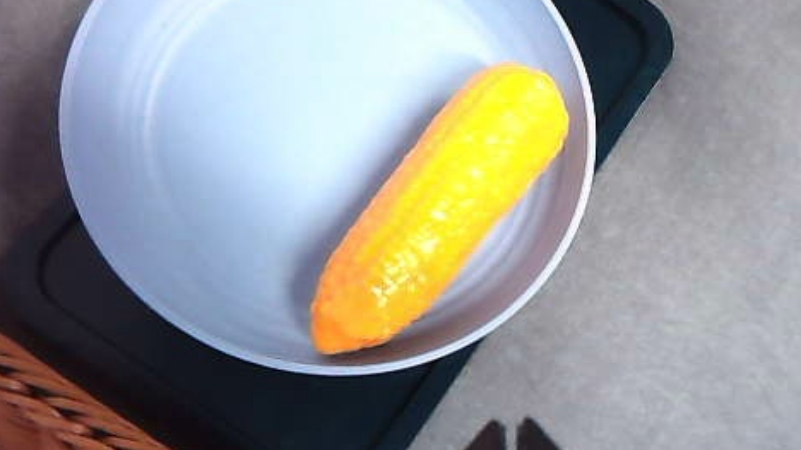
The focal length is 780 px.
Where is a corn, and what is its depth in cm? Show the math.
Location: (497, 134)
Edges: (321, 349), (546, 73)
Size in pixels = sqrt((546 - 321)^2 + (349 - 73)^2) = 356 px
True size: about 13.8 cm
Distance = focal length * true size / size in pixels = 780 * 13.8 / 356 = 30.2 cm
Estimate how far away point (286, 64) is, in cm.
33.5
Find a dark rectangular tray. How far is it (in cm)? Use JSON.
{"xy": [307, 442], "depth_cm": 29.7}
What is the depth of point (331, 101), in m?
0.335
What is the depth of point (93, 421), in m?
0.233
